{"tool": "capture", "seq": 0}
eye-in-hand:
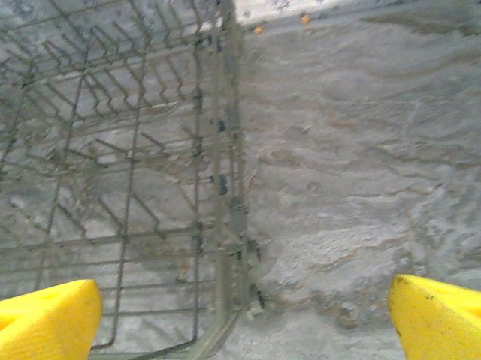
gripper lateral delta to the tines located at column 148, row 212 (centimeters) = left by 12.1
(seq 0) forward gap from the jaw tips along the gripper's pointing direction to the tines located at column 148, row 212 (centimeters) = 25.9
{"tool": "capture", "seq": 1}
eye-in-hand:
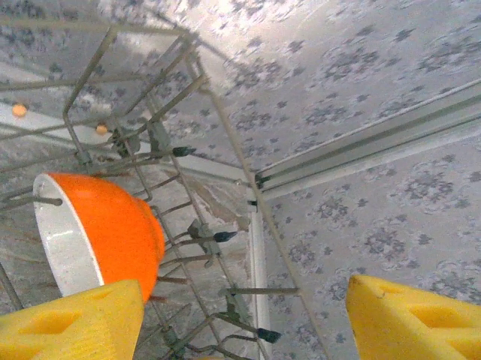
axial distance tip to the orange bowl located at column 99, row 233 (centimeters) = 5.8
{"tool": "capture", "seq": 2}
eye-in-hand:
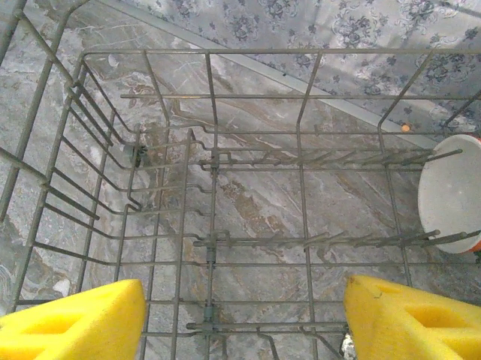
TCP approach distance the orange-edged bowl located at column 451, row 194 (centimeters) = 20.8
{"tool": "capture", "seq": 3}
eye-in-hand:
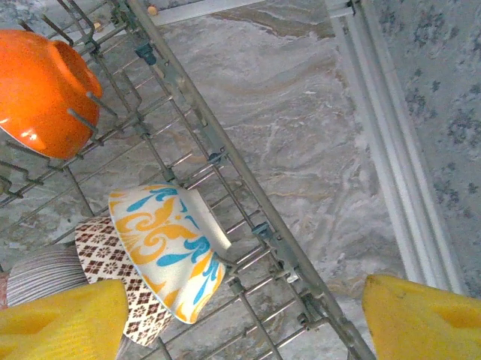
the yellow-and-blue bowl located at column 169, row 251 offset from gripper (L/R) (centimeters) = left by 4.5
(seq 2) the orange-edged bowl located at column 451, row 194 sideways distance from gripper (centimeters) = right by 22.7
